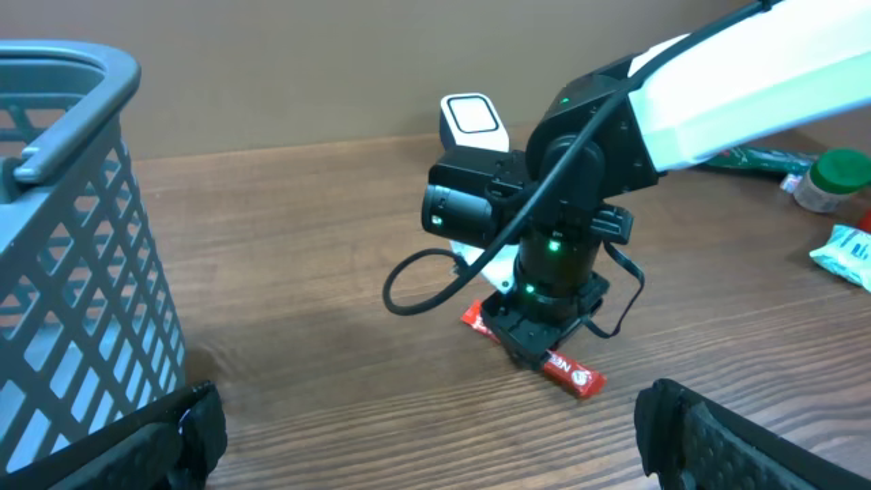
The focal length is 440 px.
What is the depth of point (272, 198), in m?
0.63
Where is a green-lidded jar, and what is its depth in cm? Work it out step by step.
Location: (839, 176)
Endpoints: (818, 160), (847, 199)
Size in pixels = sqrt((847 - 818)**2 + (199 - 160)**2) = 49 px
Real size ~ 6.9 cm
Distance = focal length * real size / size in pixels = 440 * 6.9 / 49 = 62.0 cm
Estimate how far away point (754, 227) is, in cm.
64.4
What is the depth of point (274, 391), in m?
0.41
